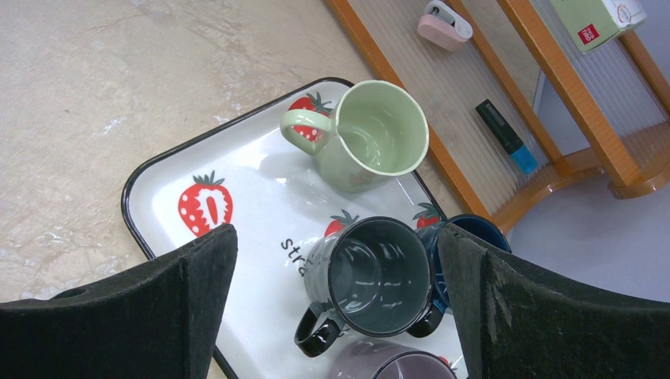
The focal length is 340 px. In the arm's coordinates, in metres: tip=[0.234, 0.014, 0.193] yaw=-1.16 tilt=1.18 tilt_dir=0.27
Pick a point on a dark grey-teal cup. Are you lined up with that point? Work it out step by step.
Dark grey-teal cup: pixel (368, 268)
Where the gripper would land if lowered vertically: (276, 261)
Error right in the picture ≈ 0.091 m
Error up in the picture ≈ -0.006 m
Picture right, in the arm's axes = (cos(yaw), sin(yaw)) = (cos(-1.16), sin(-1.16)) = (0.399, -0.917)
Picture up, in the arm's axes = (-sin(yaw), cos(yaw)) = (0.917, 0.399)
Move = error right × picture right + error up × picture up = 0.091 × (0.399, -0.917) + (-0.006) × (0.917, 0.399) = (0.031, -0.086) m
Target = tip + move = (0.234, 0.014) + (0.031, -0.086) = (0.265, -0.072) m
Distance to move = √(0.031² + (-0.086)²) = 0.091 m
Lined up (within 0.02 m)? 0.091 ≥ 0.02, so no
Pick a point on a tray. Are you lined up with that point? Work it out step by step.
Tray: pixel (271, 197)
Where the gripper would land if lowered vertically: (276, 261)
Error right in the picture ≈ -0.007 m
Error up in the picture ≈ 0.061 m
Picture right, in the arm's axes = (cos(yaw), sin(yaw)) = (cos(-1.16), sin(-1.16)) = (0.399, -0.917)
Picture up, in the arm's axes = (-sin(yaw), cos(yaw)) = (0.917, 0.399)
Move = error right × picture right + error up × picture up = -0.007 × (0.399, -0.917) + 0.061 × (0.917, 0.399) = (0.053, 0.031) m
Target = tip + move = (0.234, 0.014) + (0.053, 0.031) = (0.287, 0.045) m
Distance to move = √(0.053² + 0.031²) = 0.061 m
Lined up (within 0.02 m)? 0.061 ≥ 0.02, so no
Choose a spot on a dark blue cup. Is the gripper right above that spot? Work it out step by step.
Dark blue cup: pixel (476, 224)
Where the gripper would land if lowered vertically: (276, 261)
Error right in the picture ≈ 0.169 m
Error up in the picture ≈ 0.030 m
Picture right, in the arm's axes = (cos(yaw), sin(yaw)) = (cos(-1.16), sin(-1.16)) = (0.399, -0.917)
Picture up, in the arm's axes = (-sin(yaw), cos(yaw)) = (0.917, 0.399)
Move = error right × picture right + error up × picture up = 0.169 × (0.399, -0.917) + 0.030 × (0.917, 0.399) = (0.095, -0.143) m
Target = tip + move = (0.234, 0.014) + (0.095, -0.143) = (0.329, -0.129) m
Distance to move = √(0.095² + (-0.143)²) = 0.172 m
Lined up (within 0.02 m)? 0.172 ≥ 0.02, so no
